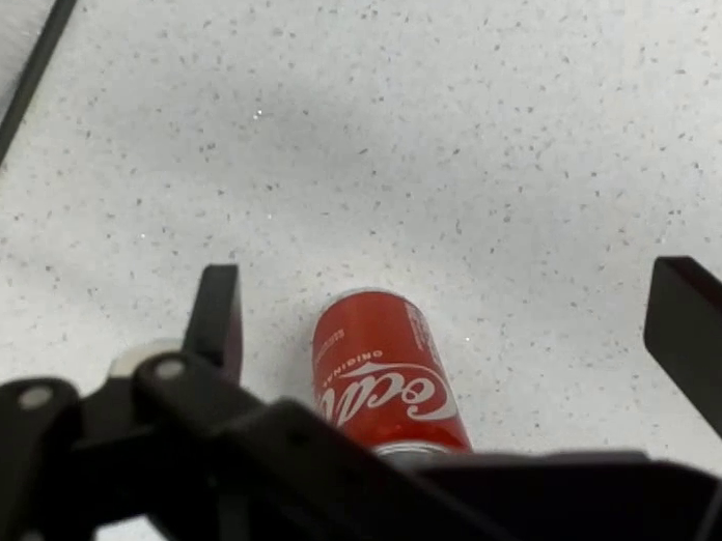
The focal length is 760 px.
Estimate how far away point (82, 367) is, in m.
0.36
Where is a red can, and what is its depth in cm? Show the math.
Location: (384, 395)
Opposite edges: (318, 401), (440, 361)
Span in pixels = √((440 − 318)² + (401 − 361)²) = 128 px
Actual span ≈ 5.0 cm
Distance = focal length × actual span ÷ span in pixels = 760 × 5.0 ÷ 128 = 29.7 cm
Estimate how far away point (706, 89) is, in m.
0.33
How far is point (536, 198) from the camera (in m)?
0.34
